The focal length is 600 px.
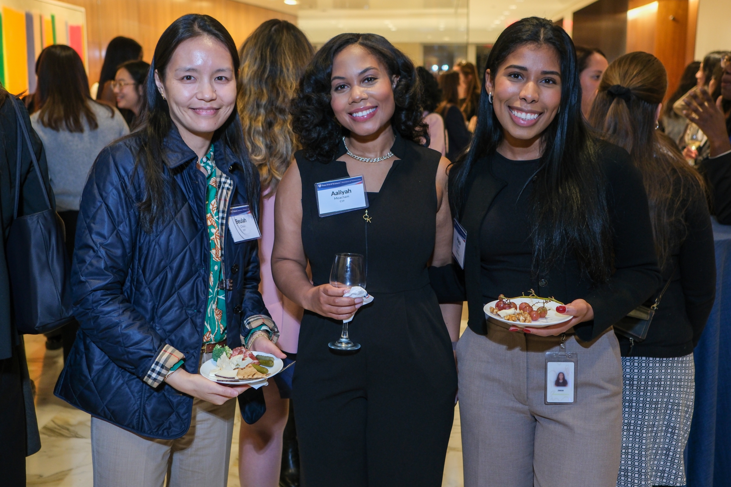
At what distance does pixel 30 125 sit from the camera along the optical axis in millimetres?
1649

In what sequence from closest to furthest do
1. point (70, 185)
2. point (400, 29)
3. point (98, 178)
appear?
1. point (98, 178)
2. point (70, 185)
3. point (400, 29)

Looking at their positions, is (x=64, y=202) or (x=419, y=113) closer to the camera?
(x=419, y=113)

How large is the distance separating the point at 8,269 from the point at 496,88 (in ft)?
4.84

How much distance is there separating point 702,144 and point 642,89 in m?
1.61

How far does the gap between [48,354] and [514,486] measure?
409 centimetres

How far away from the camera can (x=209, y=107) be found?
1.72 m

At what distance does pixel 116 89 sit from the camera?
4.73m

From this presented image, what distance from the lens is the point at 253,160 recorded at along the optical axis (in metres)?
2.38

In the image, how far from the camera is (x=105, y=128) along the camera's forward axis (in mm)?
3947

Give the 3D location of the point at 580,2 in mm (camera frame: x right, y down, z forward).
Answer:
(4097, -4594, 11414)

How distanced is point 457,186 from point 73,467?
2.54 m

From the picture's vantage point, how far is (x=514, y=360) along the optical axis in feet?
5.74

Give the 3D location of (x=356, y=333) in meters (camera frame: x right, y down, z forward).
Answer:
(-0.03, 0.28, 1.85)

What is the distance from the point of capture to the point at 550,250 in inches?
68.9

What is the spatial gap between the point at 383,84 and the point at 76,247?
3.33 feet

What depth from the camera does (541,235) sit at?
175 cm

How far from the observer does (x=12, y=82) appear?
607cm

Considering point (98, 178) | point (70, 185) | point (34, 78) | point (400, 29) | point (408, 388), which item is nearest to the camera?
point (98, 178)

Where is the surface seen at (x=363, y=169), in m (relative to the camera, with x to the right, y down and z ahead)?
(-0.01, -0.24, 1.97)

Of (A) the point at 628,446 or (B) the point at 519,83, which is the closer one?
(B) the point at 519,83

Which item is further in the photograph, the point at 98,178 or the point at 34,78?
the point at 34,78

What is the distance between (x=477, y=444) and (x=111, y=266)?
1.16 m
